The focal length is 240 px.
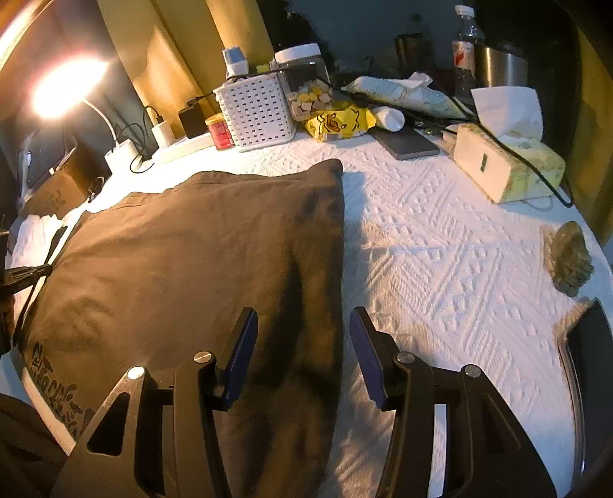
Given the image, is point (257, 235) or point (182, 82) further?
point (182, 82)

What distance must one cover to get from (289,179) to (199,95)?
1.085 feet

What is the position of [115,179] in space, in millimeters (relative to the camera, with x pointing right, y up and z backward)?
(-470, 178, -435)

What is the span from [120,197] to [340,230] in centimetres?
45.5

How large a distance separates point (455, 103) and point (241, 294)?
362 mm

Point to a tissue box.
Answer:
[510,169]

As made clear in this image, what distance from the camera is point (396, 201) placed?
0.202 metres

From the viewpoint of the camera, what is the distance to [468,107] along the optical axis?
24.9 centimetres

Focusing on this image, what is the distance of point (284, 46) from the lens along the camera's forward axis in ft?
0.989

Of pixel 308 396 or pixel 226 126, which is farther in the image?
pixel 226 126

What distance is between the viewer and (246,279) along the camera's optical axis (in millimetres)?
164

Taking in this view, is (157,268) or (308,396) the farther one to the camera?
(157,268)

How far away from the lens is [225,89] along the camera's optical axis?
0.269 meters

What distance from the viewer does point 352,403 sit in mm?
107

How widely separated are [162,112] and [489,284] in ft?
1.991

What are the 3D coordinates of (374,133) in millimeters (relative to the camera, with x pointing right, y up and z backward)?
(99, 163, -291)

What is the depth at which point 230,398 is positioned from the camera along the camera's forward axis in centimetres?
6.6

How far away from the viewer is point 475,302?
12.3cm
